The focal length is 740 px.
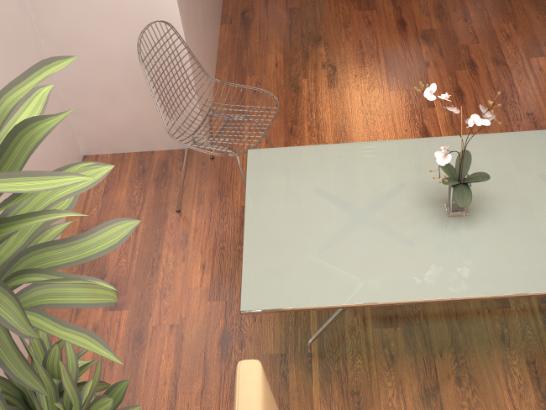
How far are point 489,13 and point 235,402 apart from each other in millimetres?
3874

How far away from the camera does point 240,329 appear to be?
330 centimetres

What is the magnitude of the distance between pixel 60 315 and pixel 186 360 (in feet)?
2.25

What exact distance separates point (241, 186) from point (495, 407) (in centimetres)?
182

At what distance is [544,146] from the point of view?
3.17 meters

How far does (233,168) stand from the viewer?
4.16 meters

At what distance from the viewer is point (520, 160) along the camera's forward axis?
311 centimetres

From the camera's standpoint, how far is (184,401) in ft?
10.0

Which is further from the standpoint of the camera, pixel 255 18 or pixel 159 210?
pixel 255 18

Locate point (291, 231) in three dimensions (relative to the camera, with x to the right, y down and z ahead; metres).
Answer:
(0.07, 0.11, 2.94)

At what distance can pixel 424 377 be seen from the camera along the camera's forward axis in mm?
3010

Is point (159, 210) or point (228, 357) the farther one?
point (159, 210)

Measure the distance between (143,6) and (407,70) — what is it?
1739mm

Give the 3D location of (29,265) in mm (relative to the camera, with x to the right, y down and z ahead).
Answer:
(-490, 123, 1526)

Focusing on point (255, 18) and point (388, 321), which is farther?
point (255, 18)

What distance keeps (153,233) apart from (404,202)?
1.42m

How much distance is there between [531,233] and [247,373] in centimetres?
130

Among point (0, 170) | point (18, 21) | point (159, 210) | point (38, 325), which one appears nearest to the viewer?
point (0, 170)

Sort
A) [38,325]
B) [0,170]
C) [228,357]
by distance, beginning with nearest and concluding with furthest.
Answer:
[0,170]
[38,325]
[228,357]

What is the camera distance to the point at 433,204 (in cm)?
297

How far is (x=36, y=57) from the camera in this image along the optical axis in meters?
3.82

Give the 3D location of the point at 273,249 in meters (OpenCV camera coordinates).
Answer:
(0.00, 0.17, 2.87)

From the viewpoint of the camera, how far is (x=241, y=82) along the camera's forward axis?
15.7 feet
